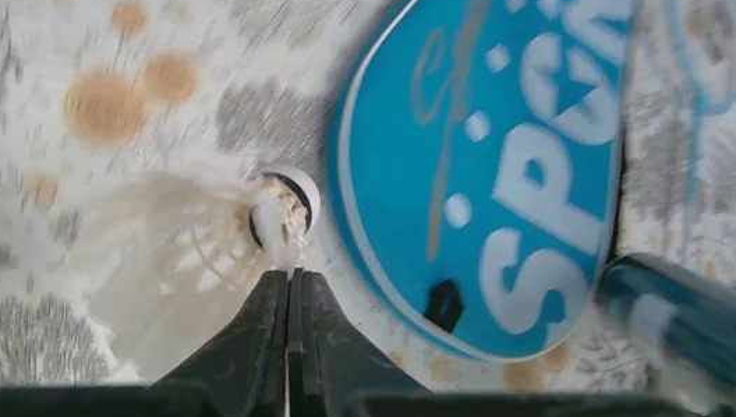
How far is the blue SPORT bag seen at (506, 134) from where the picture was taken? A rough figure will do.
About 46 cm.
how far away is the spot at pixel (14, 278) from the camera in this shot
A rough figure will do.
About 25 cm.
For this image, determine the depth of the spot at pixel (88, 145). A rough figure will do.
About 28 cm.
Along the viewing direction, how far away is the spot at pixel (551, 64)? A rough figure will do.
About 51 cm.
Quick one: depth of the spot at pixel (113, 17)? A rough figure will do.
About 30 cm.
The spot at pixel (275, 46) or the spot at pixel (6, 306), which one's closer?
The spot at pixel (6, 306).
